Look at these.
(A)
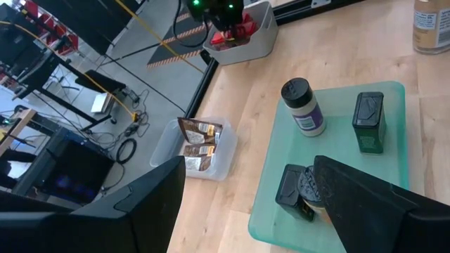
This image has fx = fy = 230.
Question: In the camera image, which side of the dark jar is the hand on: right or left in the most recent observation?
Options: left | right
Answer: left

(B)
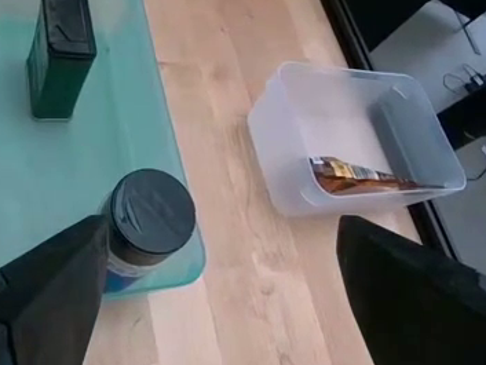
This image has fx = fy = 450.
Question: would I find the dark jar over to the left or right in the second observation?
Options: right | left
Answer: left

